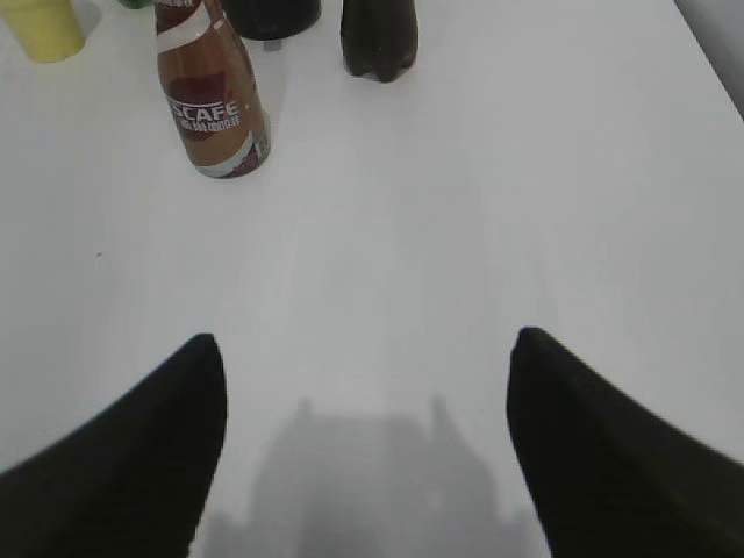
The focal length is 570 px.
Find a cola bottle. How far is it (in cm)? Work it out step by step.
Location: (378, 28)
Edge pixels: (342, 41), (417, 41)
Span in the image = 417 − 342 = 75 px
Actual span ≈ 5.3 cm
Distance = focal length × actual span ÷ span in the image = 570 × 5.3 ÷ 75 = 40.3 cm
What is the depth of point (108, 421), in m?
0.085
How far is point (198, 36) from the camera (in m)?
0.288
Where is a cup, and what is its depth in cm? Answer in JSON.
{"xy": [44, 26], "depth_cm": 43.2}
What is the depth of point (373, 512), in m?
0.242
